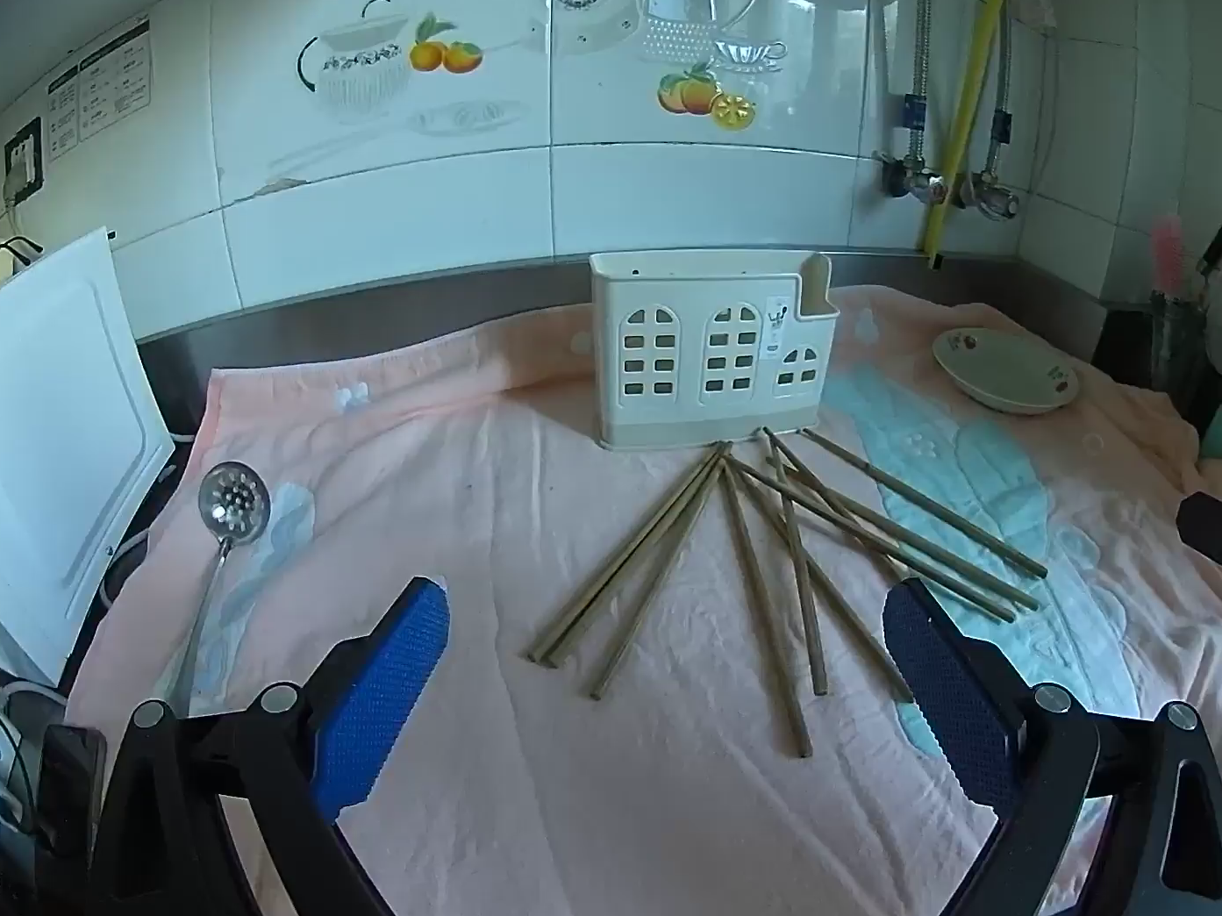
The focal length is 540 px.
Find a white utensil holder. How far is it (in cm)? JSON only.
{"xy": [708, 347], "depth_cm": 38.9}
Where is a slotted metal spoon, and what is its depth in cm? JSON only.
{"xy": [232, 501], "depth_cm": 30.4}
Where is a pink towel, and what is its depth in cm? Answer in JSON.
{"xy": [625, 812], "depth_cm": 19.6}
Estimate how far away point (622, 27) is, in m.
0.382
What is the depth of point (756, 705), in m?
0.245
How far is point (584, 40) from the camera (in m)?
0.380
